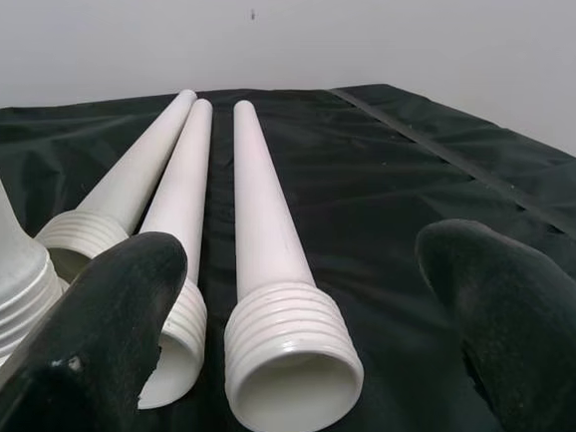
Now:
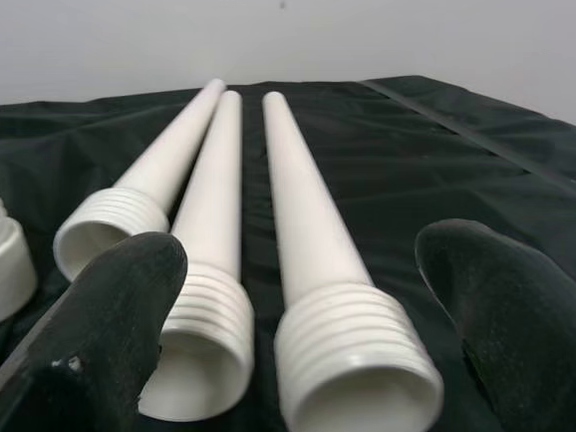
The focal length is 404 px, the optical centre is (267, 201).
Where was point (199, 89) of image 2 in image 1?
[175, 96]
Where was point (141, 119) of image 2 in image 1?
[113, 127]
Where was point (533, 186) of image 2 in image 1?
[477, 191]
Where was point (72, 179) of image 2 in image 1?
[43, 187]
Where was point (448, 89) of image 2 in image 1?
[411, 98]
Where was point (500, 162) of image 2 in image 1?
[450, 169]
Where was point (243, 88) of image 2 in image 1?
[216, 96]
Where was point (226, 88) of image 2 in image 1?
[198, 97]
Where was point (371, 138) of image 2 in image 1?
[333, 146]
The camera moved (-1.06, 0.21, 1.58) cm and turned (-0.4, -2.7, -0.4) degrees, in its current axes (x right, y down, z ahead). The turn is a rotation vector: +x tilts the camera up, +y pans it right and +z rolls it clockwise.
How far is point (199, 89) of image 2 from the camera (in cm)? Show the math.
In image 1: (175, 96)
Lens distortion: small
Without the rotation = (175, 96) rotated by (0.4, 2.7, 0.4) degrees = (195, 93)
Shift in x = 195 - 199 = -4 px, too small to triangulate
Depth ≈ 47.7 cm
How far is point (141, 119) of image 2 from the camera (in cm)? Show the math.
In image 1: (113, 127)
Lens distortion: small
Without the rotation = (113, 127) rotated by (0.4, 2.7, 0.4) degrees = (135, 124)
Shift in x = 135 - 141 = -6 px, too small to triangulate
Depth ≈ 37.9 cm
